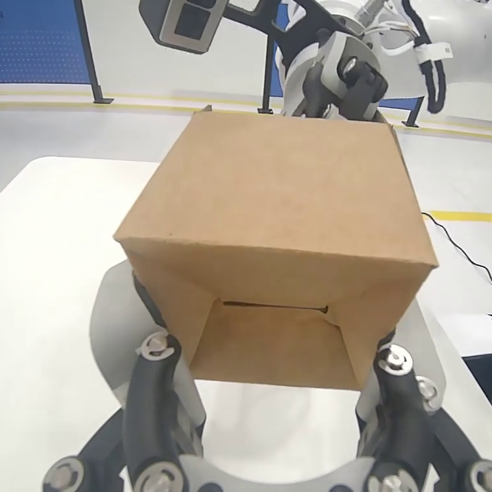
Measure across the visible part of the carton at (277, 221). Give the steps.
Actual size ~ 10.2 cm
Endpoints: (267, 382), (284, 118)
Apparent size = sqrt((284 - 267)**2 + (382 - 118)**2) = 265 px
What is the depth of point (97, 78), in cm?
247.2
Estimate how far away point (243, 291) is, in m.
0.089
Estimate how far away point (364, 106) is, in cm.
14.7
